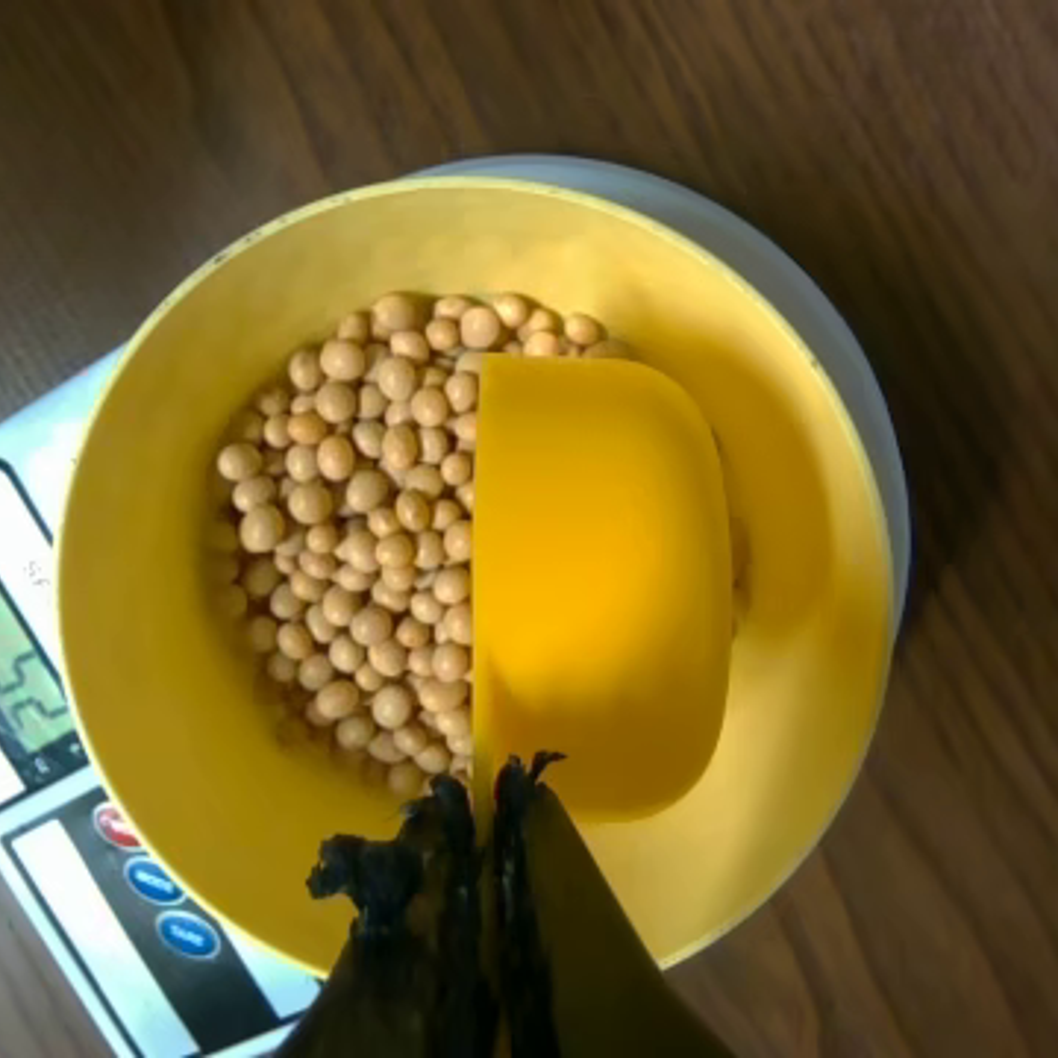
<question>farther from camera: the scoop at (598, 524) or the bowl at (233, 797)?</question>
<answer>The bowl</answer>
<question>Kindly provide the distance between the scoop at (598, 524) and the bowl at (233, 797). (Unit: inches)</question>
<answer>Roughly 3.2 in</answer>
